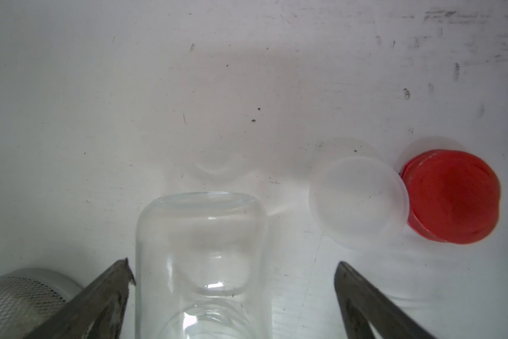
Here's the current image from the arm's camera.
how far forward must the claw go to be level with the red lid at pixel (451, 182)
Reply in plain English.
2.4 inches forward.

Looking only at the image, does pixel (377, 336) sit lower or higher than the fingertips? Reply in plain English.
Pixel (377, 336) is lower in the image.

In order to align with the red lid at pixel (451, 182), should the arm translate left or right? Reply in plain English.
Confirmed: right.

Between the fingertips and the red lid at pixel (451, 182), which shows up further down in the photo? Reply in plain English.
In the photo, the fingertips appear further down.

